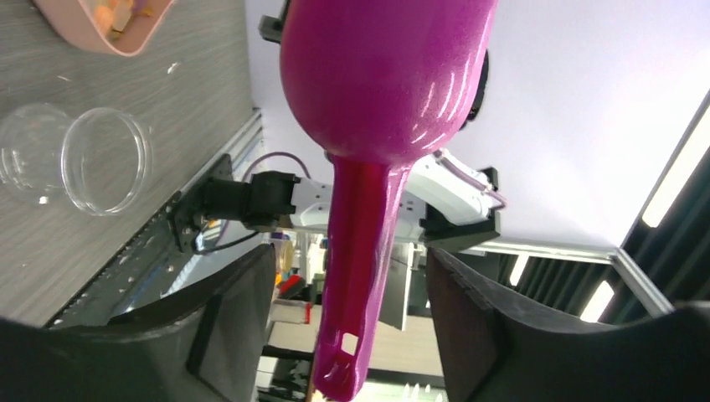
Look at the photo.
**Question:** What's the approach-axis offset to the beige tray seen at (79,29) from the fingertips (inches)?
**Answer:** 7.5

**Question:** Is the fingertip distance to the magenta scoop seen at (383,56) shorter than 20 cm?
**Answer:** yep

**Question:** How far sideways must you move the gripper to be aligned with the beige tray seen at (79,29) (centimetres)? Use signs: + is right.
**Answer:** -20.3

